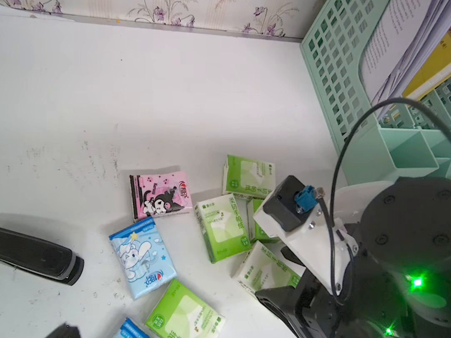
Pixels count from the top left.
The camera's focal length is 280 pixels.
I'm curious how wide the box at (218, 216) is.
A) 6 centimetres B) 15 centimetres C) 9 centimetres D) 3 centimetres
A
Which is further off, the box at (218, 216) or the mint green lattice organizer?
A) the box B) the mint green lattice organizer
B
